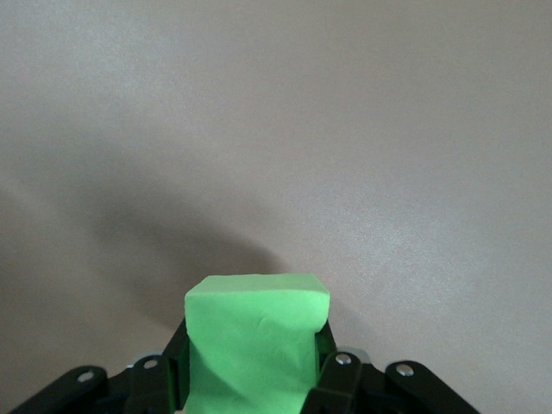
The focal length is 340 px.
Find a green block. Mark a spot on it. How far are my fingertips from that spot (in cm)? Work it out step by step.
Where the fingertips would meet: at (256, 329), depth ~ 16.4 cm
Green block: at (254, 323), depth ~ 13.0 cm
Ahead = object depth - fingertip depth = 13.0 - 16.4 = -3.4 cm
Right of the fingertips ~ 0.1 cm
Down from the fingertips ~ -1.5 cm
Straight-line distance = sqrt(ahead**2 + right**2 + down**2) = sqrt((-3.4)**2 + 0.1**2 + (-1.5)**2) = 3.7 cm
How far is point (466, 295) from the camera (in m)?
0.238
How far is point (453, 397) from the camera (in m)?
0.093
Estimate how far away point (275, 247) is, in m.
0.237
